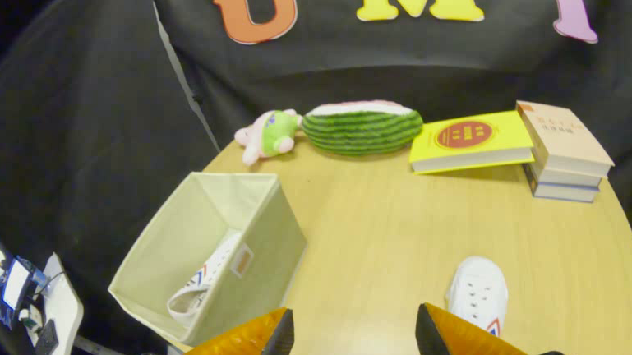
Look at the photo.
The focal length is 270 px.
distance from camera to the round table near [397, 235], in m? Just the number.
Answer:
0.468
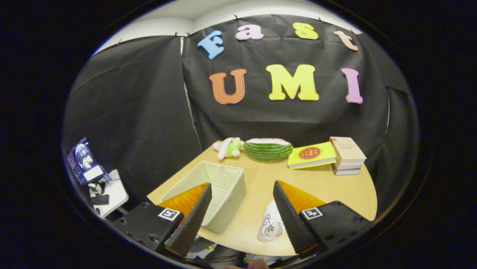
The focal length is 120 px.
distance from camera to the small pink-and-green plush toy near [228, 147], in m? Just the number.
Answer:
0.741
